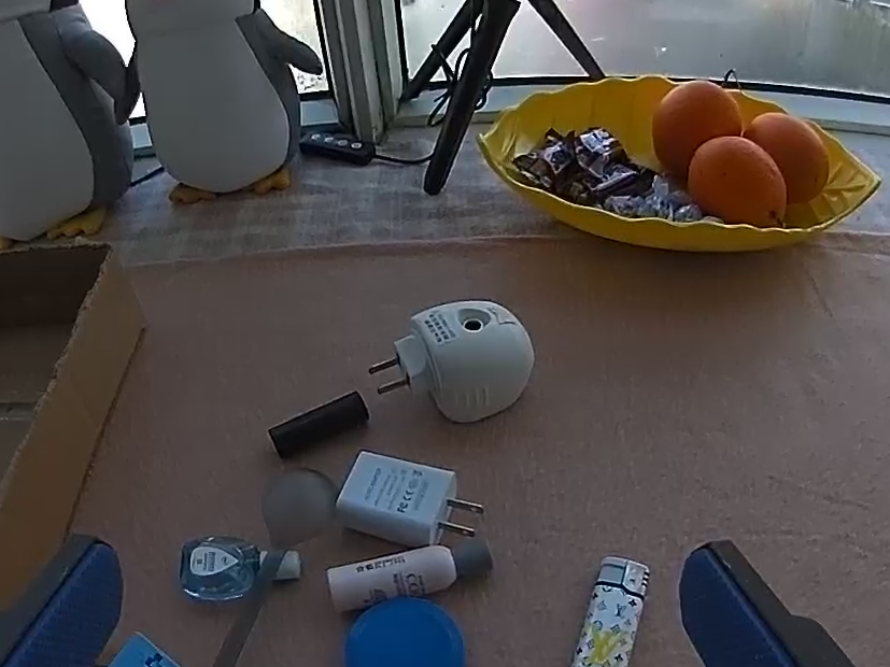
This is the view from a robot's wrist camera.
Input: Where in the image can you see a white charger?
Output: (400, 496)
Input: What depth would a depth sensor at the camera report for the patterned lighter? I need it in cm. No need to be exact.
Output: about 25 cm
Input: Give a pixel on a blue disc, and its distance along the optical axis in cm.
Output: (404, 653), 25 cm
Input: Locate a small white tube with one point.
Output: (406, 575)
